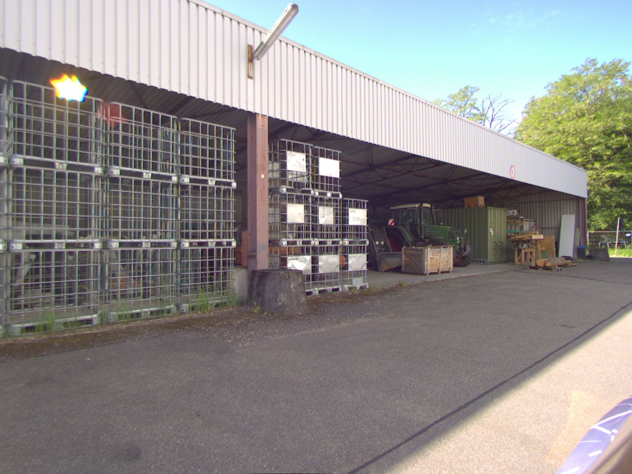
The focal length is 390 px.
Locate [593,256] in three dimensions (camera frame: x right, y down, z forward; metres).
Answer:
(17.54, 1.19, 26.15)

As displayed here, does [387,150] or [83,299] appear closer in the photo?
[83,299]

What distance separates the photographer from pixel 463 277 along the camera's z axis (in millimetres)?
13593

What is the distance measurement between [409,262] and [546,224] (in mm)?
18718

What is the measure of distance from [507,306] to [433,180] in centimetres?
1936

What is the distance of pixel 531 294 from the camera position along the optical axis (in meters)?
9.88

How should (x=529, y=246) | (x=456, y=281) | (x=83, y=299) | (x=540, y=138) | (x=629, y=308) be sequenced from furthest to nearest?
(x=540, y=138), (x=529, y=246), (x=456, y=281), (x=629, y=308), (x=83, y=299)

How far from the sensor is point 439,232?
18322 millimetres

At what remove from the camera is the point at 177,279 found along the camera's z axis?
814 cm

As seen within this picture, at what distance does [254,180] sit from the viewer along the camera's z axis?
8403mm

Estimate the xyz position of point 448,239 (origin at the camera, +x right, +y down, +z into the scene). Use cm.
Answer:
(580, 10, 1770)

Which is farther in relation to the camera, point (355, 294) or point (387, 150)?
point (387, 150)

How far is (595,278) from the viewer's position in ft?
46.0

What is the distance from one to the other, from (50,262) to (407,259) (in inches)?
457

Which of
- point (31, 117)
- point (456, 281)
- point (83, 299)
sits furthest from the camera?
point (456, 281)

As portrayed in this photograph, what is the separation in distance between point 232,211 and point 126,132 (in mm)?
2470

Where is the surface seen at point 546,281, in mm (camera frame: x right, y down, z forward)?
(7121, 1332, 12669)

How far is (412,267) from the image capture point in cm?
1464

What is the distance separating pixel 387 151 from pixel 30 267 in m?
15.5

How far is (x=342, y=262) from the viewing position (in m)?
9.95

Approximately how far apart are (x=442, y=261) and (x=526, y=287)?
3.99 metres

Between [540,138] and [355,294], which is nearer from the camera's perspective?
[355,294]

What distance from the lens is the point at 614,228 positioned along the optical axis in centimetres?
3669
